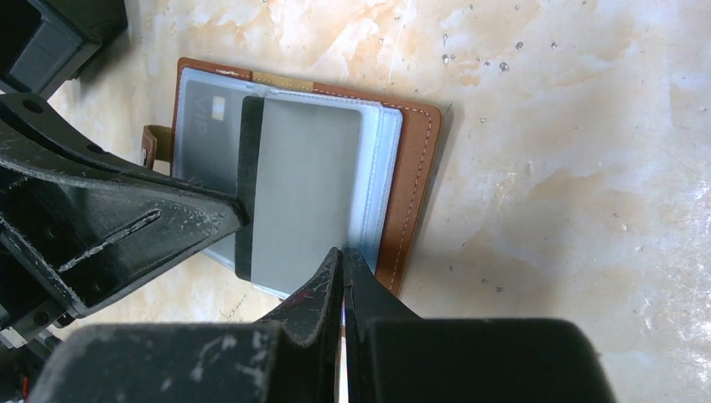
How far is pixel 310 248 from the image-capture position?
161mm

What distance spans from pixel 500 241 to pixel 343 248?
0.062m

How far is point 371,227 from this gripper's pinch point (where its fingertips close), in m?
0.015

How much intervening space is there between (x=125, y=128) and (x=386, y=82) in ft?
0.711

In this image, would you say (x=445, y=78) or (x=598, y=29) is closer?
(x=598, y=29)

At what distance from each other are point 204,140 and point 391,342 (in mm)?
182

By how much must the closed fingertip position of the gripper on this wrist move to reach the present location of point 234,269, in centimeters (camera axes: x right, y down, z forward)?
(-5.9, 1.4, 3.8)

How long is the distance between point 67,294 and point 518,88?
19.9 centimetres

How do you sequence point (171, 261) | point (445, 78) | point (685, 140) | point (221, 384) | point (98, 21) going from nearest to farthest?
point (221, 384) → point (685, 140) → point (445, 78) → point (171, 261) → point (98, 21)

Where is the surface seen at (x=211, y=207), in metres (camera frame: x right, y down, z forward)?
(-0.063, 0.002, 0.159)

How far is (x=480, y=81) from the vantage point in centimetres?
12.5

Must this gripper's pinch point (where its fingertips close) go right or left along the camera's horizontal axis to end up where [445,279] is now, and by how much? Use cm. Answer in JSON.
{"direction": "right", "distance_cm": 3.8}

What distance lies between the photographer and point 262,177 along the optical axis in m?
0.169

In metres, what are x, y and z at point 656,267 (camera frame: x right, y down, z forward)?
(0.086, 0.018, 0.103)

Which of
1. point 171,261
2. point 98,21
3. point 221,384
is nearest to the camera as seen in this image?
point 221,384

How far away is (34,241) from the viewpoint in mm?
148

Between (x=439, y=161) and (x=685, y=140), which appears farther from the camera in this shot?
(x=439, y=161)

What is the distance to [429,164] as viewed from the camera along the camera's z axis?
134mm

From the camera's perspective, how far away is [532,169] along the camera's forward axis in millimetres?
118

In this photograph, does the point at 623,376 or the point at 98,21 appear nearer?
the point at 623,376

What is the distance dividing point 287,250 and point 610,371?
5.02 inches

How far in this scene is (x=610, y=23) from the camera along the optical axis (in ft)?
0.343

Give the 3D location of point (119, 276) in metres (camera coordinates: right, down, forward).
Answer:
(-0.107, 0.033, 0.162)

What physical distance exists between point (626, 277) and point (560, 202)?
2.8 centimetres

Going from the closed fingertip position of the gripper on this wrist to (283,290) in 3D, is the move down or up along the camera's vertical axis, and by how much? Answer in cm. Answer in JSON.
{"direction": "down", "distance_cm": 2.0}

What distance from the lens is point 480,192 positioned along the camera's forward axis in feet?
0.420

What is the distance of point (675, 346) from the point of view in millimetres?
101
